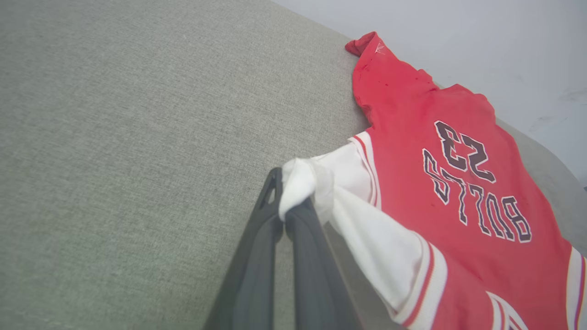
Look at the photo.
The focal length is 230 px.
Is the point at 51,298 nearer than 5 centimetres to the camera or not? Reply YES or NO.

NO

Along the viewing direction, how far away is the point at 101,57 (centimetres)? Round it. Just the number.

19

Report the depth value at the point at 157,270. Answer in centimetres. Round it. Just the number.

13

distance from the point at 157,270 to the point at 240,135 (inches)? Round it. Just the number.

4

